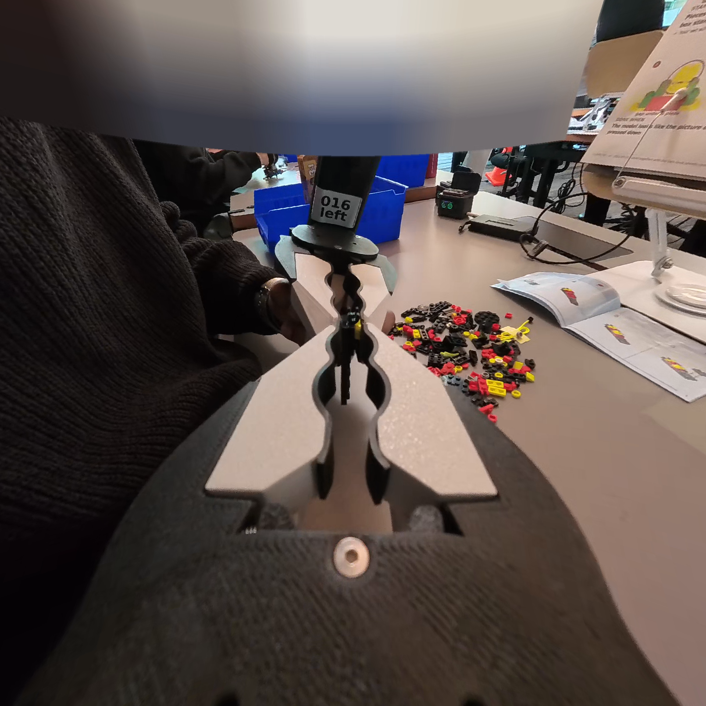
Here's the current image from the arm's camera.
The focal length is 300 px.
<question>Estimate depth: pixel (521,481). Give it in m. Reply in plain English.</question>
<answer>Relative to the camera, pixel (521,481) sits at a depth of 0.066 meters.</answer>
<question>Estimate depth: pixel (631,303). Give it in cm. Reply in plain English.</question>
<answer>The z-distance from the camera to pixel (631,303) is 39.8 centimeters.</answer>
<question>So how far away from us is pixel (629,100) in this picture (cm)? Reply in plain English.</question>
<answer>Pixel (629,100) has a depth from the camera of 36.2 centimeters.</answer>
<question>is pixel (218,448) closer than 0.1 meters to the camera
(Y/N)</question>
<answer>Y</answer>
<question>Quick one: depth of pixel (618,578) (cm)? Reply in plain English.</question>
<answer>The distance from the camera to pixel (618,578) is 18.3 centimeters.</answer>
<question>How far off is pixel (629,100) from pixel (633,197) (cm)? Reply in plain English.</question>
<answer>Measured point to point, pixel (633,197) and pixel (629,100) are 12.5 centimeters apart.</answer>
